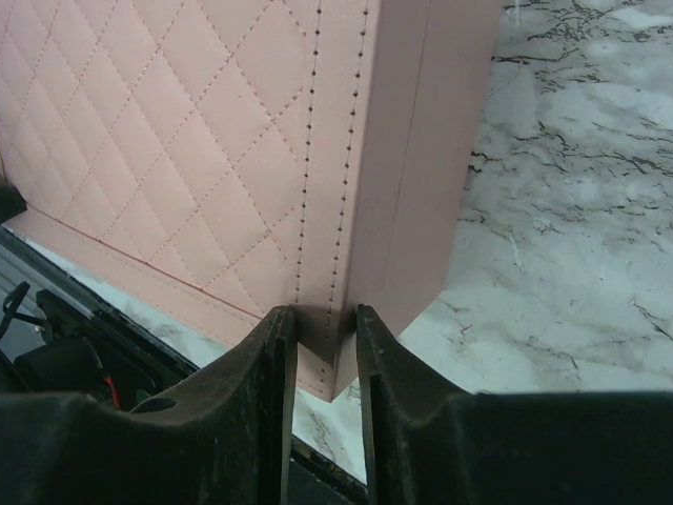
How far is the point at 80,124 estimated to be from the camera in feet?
0.605

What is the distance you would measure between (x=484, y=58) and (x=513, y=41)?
0.016 m

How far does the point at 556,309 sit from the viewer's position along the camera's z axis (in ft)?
0.676

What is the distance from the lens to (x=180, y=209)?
16.5 centimetres

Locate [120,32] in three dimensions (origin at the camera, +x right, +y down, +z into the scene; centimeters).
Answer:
(-7.3, -7.4, 15.4)

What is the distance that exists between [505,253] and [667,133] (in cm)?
7.7

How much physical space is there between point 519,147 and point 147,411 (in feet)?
0.593

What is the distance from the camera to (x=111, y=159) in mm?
179

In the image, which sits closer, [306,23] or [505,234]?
[306,23]

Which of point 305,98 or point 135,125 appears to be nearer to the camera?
point 305,98

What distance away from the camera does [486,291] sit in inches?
8.76

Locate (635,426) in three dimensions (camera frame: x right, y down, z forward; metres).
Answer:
(0.021, 0.012, 0.031)

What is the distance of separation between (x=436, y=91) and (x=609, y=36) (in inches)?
3.01

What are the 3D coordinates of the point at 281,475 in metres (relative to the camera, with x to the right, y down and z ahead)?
(-0.013, 0.054, 0.109)

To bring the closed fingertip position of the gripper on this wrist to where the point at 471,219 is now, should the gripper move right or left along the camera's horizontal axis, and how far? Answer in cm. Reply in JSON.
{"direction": "right", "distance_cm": 6.7}

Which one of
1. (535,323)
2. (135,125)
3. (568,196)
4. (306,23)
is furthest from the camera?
(535,323)

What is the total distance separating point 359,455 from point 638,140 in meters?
0.245

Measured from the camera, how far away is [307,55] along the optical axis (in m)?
0.118

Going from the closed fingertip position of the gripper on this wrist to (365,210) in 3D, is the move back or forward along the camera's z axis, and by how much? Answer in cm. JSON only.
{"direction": "back", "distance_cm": 2.0}

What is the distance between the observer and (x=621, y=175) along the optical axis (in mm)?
177

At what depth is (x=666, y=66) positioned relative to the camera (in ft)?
0.525

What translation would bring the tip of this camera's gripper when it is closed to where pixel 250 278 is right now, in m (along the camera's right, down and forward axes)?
(-0.026, -0.011, 0.005)

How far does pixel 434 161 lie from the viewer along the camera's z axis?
16.5 centimetres

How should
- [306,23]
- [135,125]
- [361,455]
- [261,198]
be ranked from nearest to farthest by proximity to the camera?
1. [306,23]
2. [261,198]
3. [135,125]
4. [361,455]

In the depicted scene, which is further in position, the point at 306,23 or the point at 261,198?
the point at 261,198

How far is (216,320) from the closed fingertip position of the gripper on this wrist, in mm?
48

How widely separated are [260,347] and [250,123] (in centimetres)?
6.8
